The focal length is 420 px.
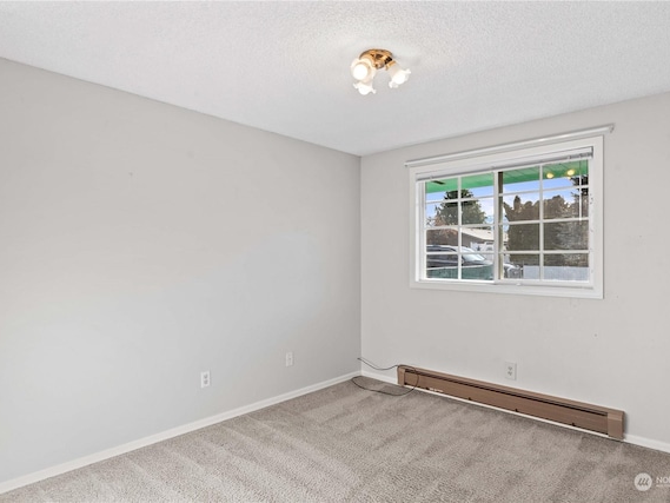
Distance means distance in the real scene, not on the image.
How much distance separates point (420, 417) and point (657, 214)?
2.23 m

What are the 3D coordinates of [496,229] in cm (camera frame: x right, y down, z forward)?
(142, -20, 363)

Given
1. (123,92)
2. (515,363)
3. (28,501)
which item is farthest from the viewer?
(515,363)

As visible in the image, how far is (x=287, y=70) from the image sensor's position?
2.46 metres

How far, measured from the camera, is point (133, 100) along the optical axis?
2859 mm

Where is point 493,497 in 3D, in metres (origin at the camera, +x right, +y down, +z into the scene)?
(0.86, 1.32, 2.22)

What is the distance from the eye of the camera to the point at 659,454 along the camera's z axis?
2.66 metres

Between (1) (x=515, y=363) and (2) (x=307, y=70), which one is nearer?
(2) (x=307, y=70)

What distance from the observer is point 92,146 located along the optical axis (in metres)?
2.69

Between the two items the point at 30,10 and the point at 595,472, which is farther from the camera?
the point at 595,472

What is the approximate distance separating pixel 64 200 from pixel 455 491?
2848 millimetres

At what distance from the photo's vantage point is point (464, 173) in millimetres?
3846

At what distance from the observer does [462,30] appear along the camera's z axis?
6.56 ft

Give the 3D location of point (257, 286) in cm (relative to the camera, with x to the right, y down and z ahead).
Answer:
(-66, 30, 359)

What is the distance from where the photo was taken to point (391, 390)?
399 centimetres

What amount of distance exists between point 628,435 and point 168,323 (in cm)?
333

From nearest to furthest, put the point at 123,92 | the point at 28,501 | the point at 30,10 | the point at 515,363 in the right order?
the point at 30,10, the point at 28,501, the point at 123,92, the point at 515,363

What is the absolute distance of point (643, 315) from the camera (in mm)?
2810

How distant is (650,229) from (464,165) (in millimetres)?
1515

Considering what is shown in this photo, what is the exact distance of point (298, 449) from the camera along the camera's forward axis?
280 centimetres

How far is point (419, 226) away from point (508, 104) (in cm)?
150

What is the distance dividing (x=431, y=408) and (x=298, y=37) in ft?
9.69

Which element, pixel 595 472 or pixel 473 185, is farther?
pixel 473 185
